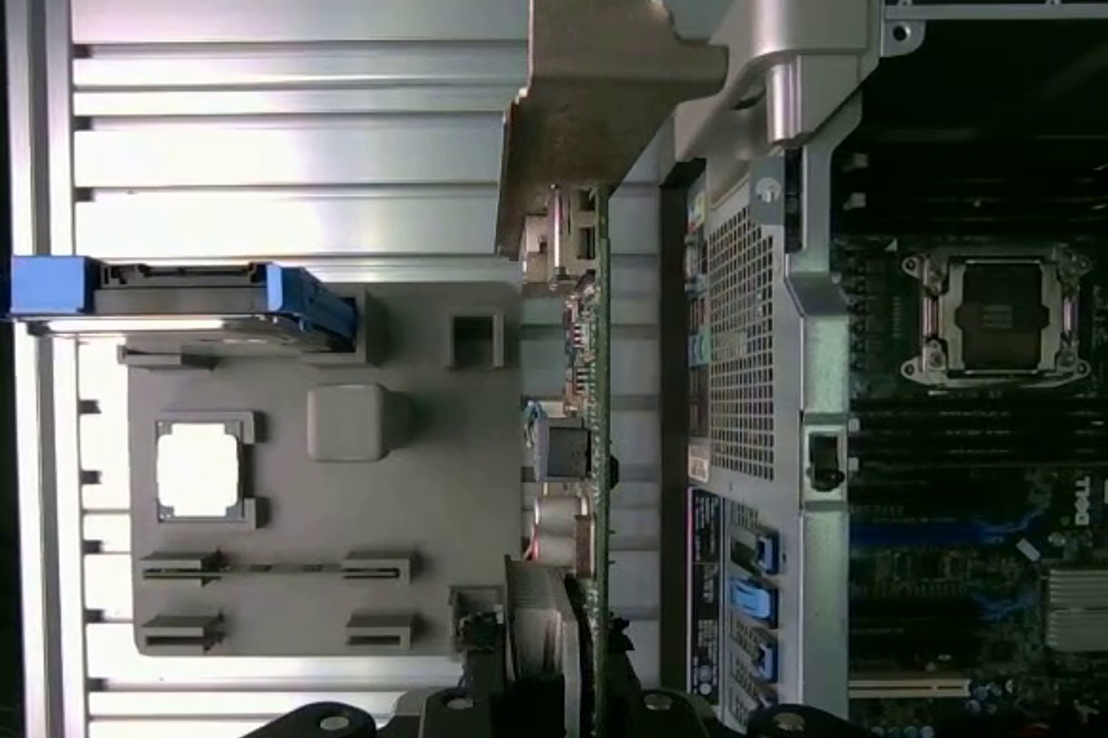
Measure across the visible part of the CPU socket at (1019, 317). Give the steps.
True size ≈ 8.6 cm
Opposite edges: (922, 317), (1078, 317)
Size in the image = 1078 - 922 = 156 px
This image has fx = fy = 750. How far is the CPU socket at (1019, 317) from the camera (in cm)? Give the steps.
Depth = focal length · true size / size in the image = 750 · 8.6 / 156 = 41.3 cm
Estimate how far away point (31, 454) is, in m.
0.42
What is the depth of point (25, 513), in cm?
42.4
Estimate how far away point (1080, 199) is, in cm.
39.4
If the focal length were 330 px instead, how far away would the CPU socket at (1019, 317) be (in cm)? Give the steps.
Depth = focal length · true size / size in the image = 330 · 8.6 / 156 = 18.2 cm
